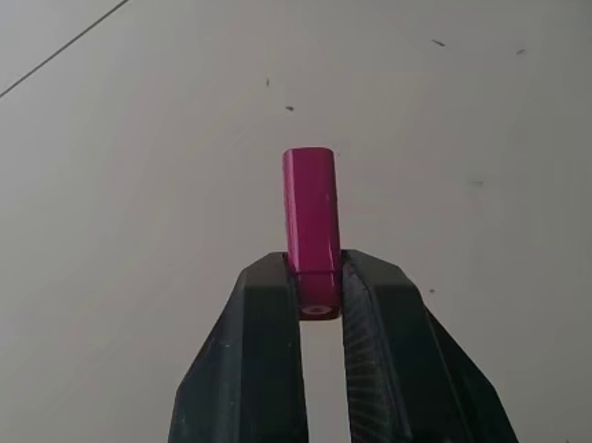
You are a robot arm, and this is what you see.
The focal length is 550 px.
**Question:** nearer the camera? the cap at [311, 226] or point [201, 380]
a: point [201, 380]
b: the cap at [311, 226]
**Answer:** a

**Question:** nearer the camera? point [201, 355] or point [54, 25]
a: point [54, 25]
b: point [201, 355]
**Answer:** b

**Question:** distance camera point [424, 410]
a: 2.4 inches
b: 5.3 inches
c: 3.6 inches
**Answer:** a

